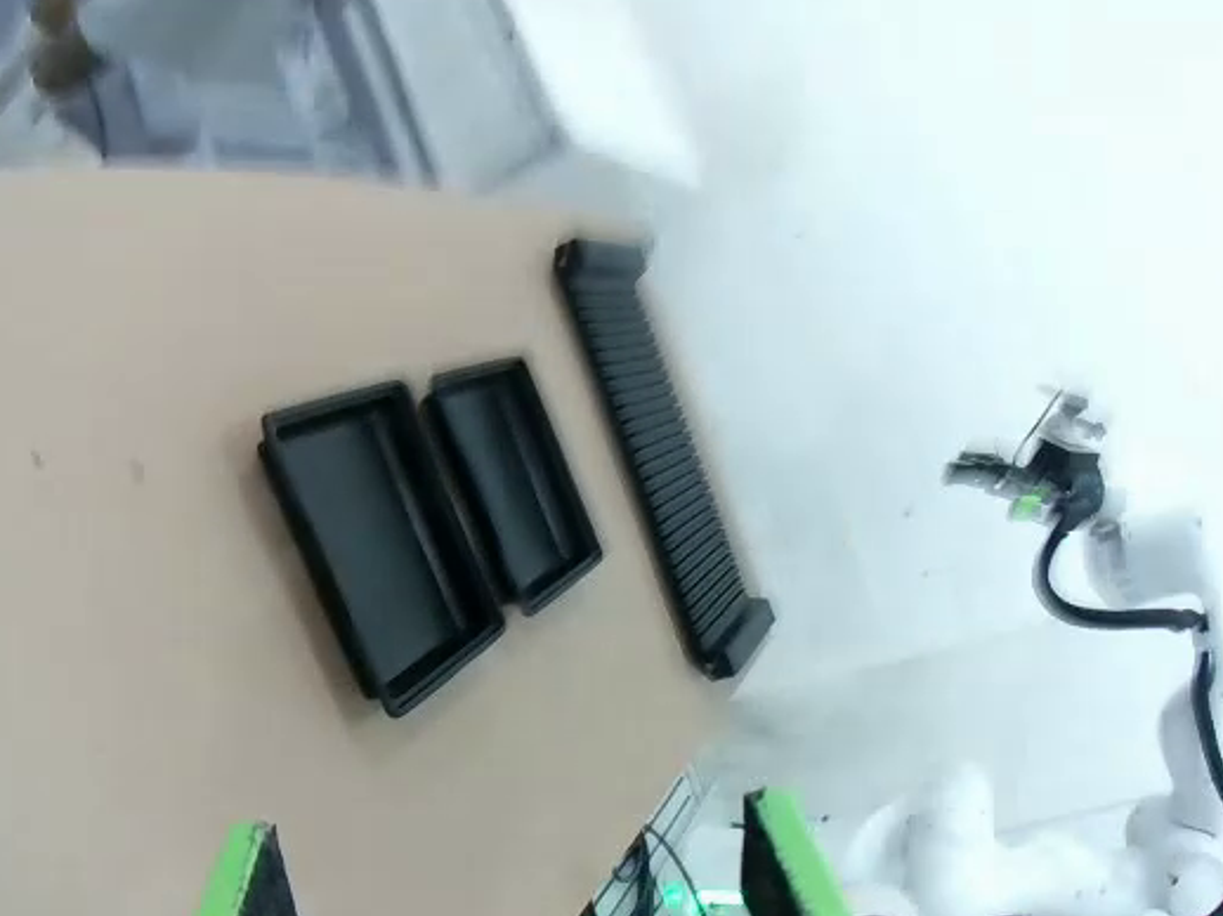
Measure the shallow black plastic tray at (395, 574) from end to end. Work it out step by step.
Actual size: about 19.1 cm
Opposite edges: (325, 399), (441, 683)
Size in pixels = sqrt((441 - 325)^2 + (683 - 399)^2) = 307 px
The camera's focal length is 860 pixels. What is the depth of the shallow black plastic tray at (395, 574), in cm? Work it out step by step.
Distance = focal length * actual size / size in pixels = 860 * 19.1 / 307 = 53.5 cm
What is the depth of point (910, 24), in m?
1.571
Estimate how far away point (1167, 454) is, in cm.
152.8
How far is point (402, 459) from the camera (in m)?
0.579
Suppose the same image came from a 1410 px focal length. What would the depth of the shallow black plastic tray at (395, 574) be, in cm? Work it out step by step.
Distance = focal length * actual size / size in pixels = 1410 * 19.1 / 307 = 87.7 cm
